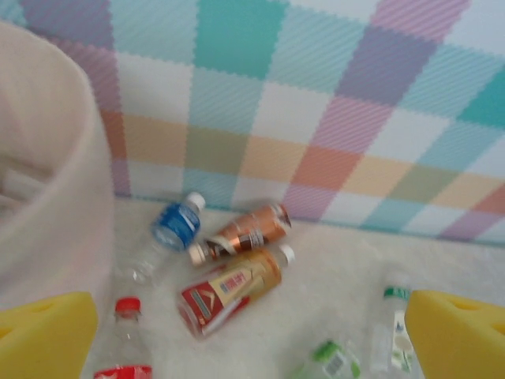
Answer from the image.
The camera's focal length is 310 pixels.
(1) Which arrow key, left or right, moves a cursor on this image from the red-cap bottle at [126, 347] toward the red-and-gold bottle at [229, 288]?
Solution: Right
(2) Of the red-cap bottle at [126, 347] and the copper-label bottle at [248, 229], how many sit further left in the photo than the copper-label bottle at [248, 229]: one or none?
Solution: One
(3) Which way, left or right, would the blue-label bottle at [170, 229] travel in the picture if someone kicked it straight at the copper-label bottle at [248, 229]?
Solution: Right
